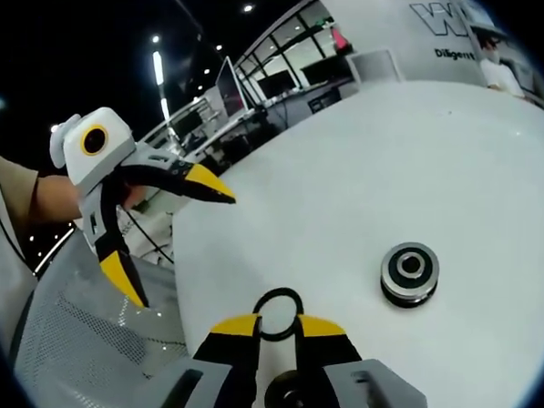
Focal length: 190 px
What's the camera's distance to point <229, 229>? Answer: around 279 mm
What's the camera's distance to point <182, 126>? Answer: around 3048 mm
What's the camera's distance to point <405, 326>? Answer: around 80 mm
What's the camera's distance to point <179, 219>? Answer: around 449 mm
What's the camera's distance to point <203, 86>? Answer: around 3900 mm
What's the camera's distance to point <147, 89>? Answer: around 2653 mm
